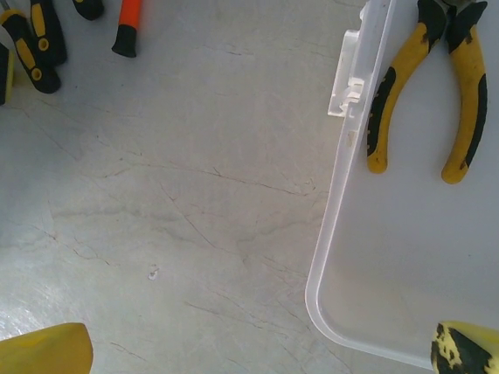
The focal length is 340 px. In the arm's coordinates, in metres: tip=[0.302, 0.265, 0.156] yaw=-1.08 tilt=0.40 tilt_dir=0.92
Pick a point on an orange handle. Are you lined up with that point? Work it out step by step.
Orange handle: pixel (129, 26)
Spot straight below the gripper: (296, 243)
Error right in the image: about -0.107 m
Error up in the image: about 0.145 m
Image right, in the arm's axes = (cos(yaw), sin(yaw)) = (cos(-1.08), sin(-1.08)) = (0.471, -0.882)
Image up, in the arm's axes = (-sin(yaw), cos(yaw)) = (0.882, 0.471)
Move = error right * image right + error up * image up = -0.107 * (0.471, -0.882) + 0.145 * (0.882, 0.471) = (0.077, 0.163) m
Target = tip + move = (0.302, 0.265) + (0.077, 0.163) = (0.379, 0.428) m
Length of the move = sqrt(0.077^2 + 0.163^2) = 0.180 m
Lined up (within 0.02 m)? 0.180 >= 0.02, so no
